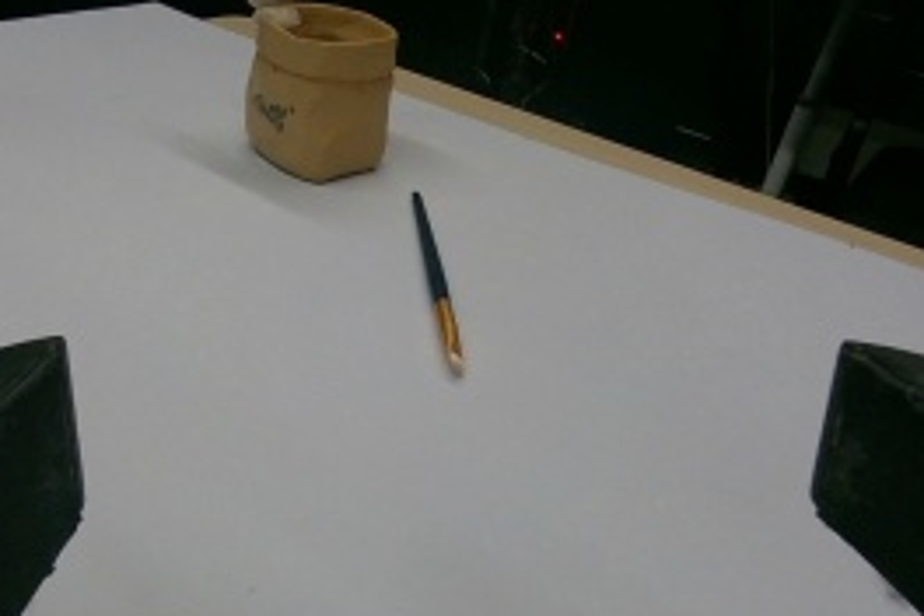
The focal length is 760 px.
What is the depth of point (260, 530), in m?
0.22
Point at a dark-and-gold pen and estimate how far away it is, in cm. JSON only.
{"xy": [421, 211], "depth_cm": 38.3}
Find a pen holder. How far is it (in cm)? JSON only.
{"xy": [327, 57], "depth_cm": 37.3}
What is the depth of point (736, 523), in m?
0.24
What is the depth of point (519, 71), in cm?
190.4
